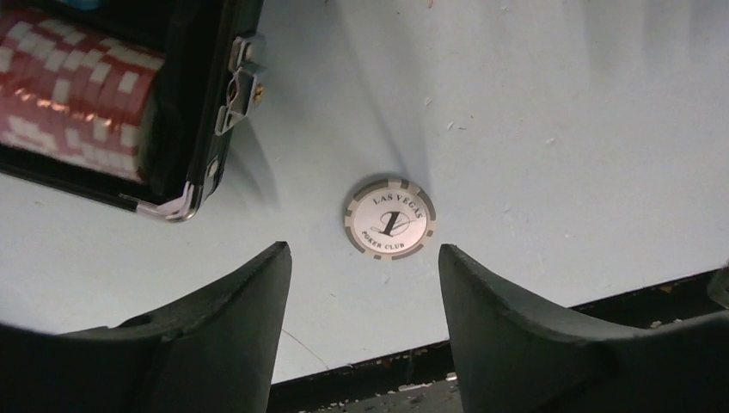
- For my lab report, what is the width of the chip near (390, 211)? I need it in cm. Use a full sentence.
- The chip near (390, 211) has a width of 4.0 cm.
